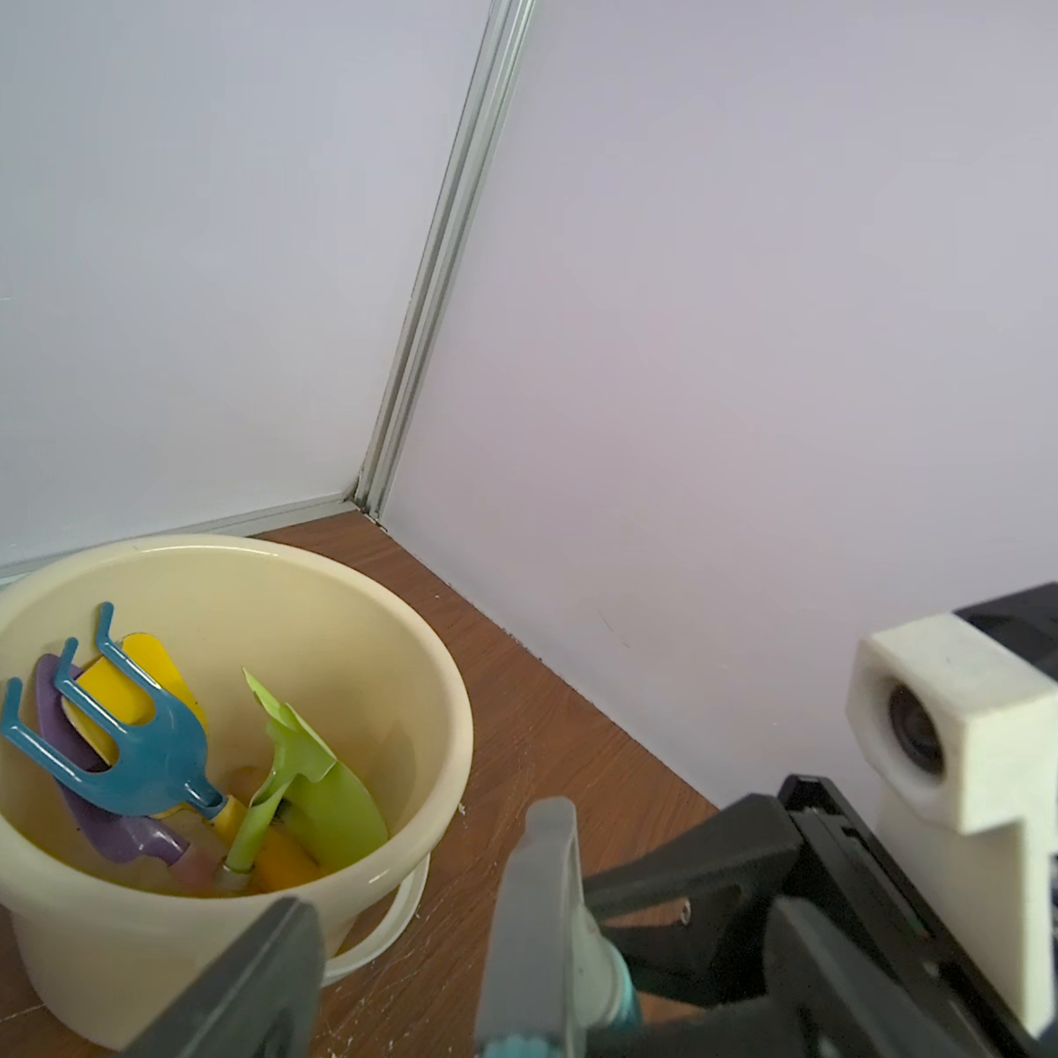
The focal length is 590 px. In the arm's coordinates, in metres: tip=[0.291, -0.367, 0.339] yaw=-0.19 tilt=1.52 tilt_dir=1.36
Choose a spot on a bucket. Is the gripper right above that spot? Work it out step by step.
Bucket: pixel (256, 604)
Where the gripper would land: (513, 942)
Gap right in the image ≈ -0.116 m
Gap up in the image ≈ 0.240 m
Image right, in the arm's axes = (cos(yaw), sin(yaw)) = (cos(-0.19), sin(-0.19)) = (0.982, -0.189)
Image up, in the arm's axes = (-sin(yaw), cos(yaw)) = (0.189, 0.982)
Move = gap right × image right + gap up × image up = -0.116 × (0.982, -0.189) + 0.240 × (0.189, 0.982) = (-0.069, 0.258) m
New position = tip + move = (0.291, -0.367) + (-0.069, 0.258) = (0.222, -0.109) m
Length of the move = √((-0.069)² + 0.258²) = 0.267 m
Lined up (within 0.02 m)? 0.267 ≥ 0.02, so no
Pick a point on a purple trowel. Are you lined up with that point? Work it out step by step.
Purple trowel: pixel (120, 835)
Where the gripper would land: (513, 942)
Gap right in the image ≈ -0.128 m
Gap up in the image ≈ 0.130 m
Image right, in the arm's axes = (cos(yaw), sin(yaw)) = (cos(-0.19), sin(-0.19)) = (0.982, -0.189)
Image up, in the arm's axes = (-sin(yaw), cos(yaw)) = (0.189, 0.982)
Move = gap right × image right + gap up × image up = -0.128 × (0.982, -0.189) + 0.130 × (0.189, 0.982) = (-0.101, 0.152) m
New position = tip + move = (0.291, -0.367) + (-0.101, 0.152) = (0.190, -0.215) m
Length of the move = √((-0.101)² + 0.152²) = 0.182 m
Lined up (within 0.02 m)? 0.182 ≥ 0.02, so no
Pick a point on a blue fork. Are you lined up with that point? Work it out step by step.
Blue fork: pixel (156, 777)
Where the gripper would land: (513, 942)
Gap right in the image ≈ -0.124 m
Gap up in the image ≈ 0.151 m
Image right, in the arm's axes = (cos(yaw), sin(yaw)) = (cos(-0.19), sin(-0.19)) = (0.982, -0.189)
Image up, in the arm's axes = (-sin(yaw), cos(yaw)) = (0.189, 0.982)
Move = gap right × image right + gap up × image up = -0.124 × (0.982, -0.189) + 0.151 × (0.189, 0.982) = (-0.093, 0.172) m
New position = tip + move = (0.291, -0.367) + (-0.093, 0.172) = (0.198, -0.195) m
Length of the move = √((-0.093)² + 0.172²) = 0.196 m
Lined up (within 0.02 m)? 0.196 ≥ 0.02, so no
